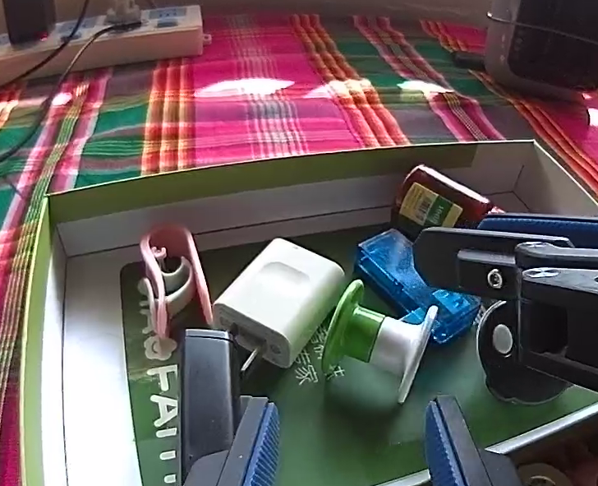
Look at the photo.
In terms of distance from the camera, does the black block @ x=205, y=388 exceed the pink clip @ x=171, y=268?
no
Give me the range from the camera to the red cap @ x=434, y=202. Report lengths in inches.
It's 8.3 in away.
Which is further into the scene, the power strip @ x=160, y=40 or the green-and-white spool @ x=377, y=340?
The power strip, by depth.
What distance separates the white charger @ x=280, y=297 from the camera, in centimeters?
Depth: 17.5 cm.
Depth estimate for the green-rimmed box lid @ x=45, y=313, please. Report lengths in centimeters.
It's roughly 16.4 cm from the lens.
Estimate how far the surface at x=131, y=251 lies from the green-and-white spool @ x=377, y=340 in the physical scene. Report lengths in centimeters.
About 11.8 cm, straight-line.
